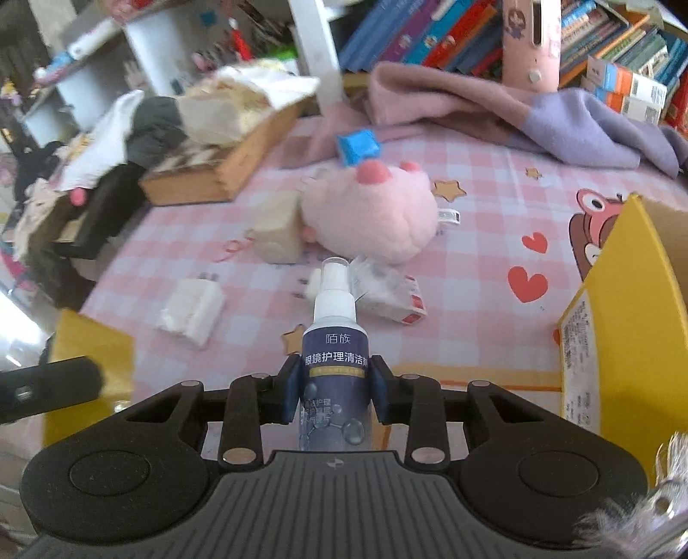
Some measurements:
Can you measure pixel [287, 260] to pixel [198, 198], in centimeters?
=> 17.7 cm
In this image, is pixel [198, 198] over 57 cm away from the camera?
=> No
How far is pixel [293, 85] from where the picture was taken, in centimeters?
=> 29.4 cm
